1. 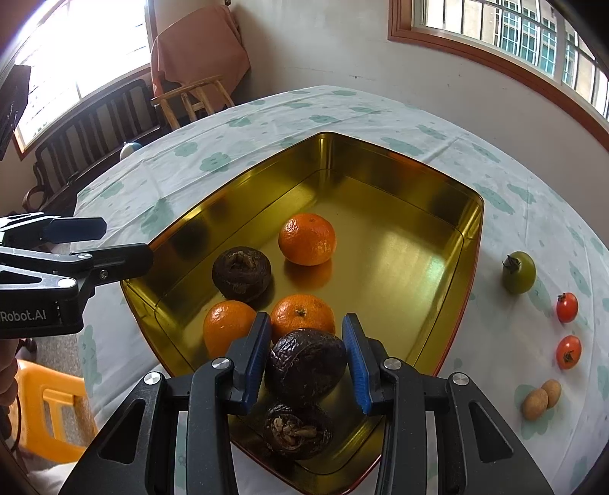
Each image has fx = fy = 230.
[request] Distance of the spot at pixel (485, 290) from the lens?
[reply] The camera is 6.1 inches from the spot at pixel (485, 290).
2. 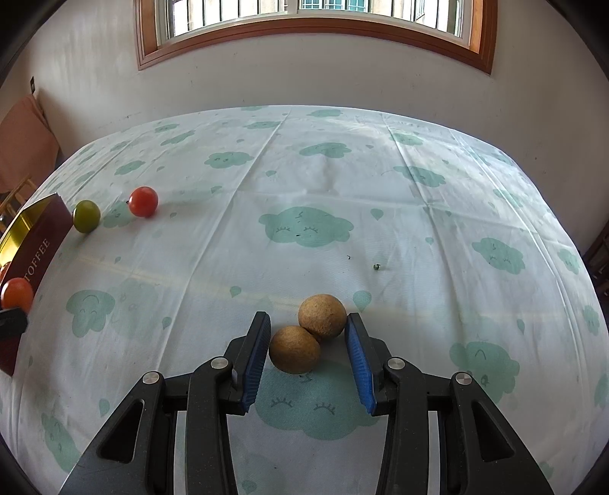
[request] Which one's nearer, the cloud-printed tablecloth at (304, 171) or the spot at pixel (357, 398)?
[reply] The spot at pixel (357, 398), by the look of it.
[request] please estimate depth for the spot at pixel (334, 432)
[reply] Approximately 3.5 inches.
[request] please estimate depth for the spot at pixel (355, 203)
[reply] That's 7.8 inches.
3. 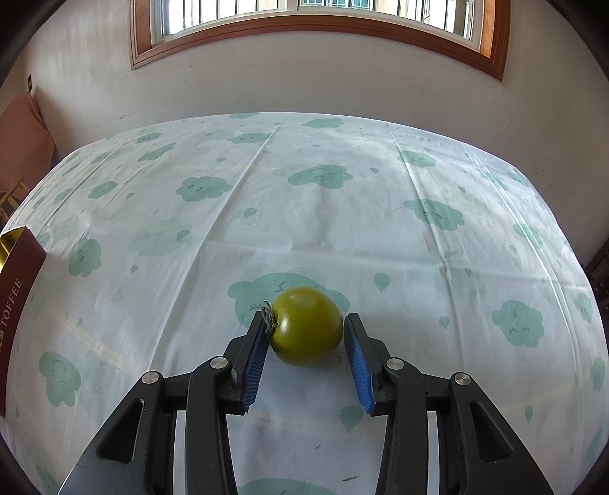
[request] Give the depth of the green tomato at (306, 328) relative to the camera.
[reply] Its depth is about 3.8 inches.
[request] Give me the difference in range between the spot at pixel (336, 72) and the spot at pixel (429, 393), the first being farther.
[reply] The spot at pixel (336, 72) sits 21.2 inches further back.
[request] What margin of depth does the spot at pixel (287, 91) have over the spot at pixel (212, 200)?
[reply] by 18.9 inches
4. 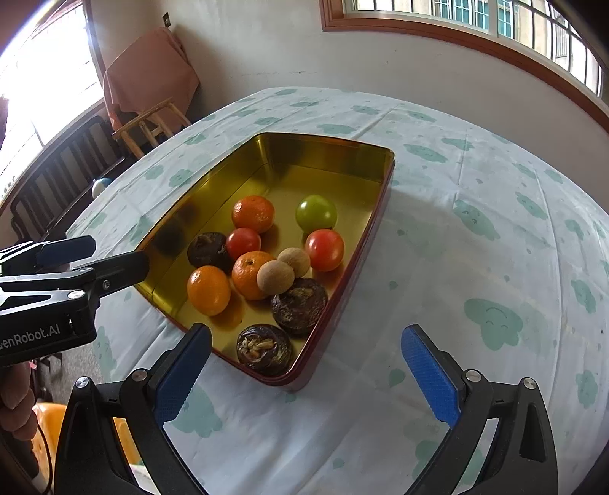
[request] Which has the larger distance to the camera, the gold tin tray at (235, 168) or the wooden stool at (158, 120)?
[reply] My answer is the wooden stool.
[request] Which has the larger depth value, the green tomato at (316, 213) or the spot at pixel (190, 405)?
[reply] Farther: the green tomato at (316, 213)
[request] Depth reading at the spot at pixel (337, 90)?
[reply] Depth: 20.4 inches.
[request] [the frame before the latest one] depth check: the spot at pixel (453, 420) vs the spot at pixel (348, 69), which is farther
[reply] The spot at pixel (348, 69) is the more distant one.
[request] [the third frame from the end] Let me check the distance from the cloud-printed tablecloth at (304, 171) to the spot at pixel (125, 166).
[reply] Close to 12.2 inches.
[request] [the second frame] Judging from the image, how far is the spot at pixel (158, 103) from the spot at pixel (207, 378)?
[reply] My estimate is 50.8 inches.
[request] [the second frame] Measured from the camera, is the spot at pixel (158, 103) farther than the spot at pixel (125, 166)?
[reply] Yes.
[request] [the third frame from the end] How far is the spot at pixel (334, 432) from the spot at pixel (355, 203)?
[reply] Best guess: 6.8 inches.
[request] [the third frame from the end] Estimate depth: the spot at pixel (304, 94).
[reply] It's roughly 28.8 inches from the lens.
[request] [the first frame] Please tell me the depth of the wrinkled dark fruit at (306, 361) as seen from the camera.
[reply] Its depth is about 3.5 inches.
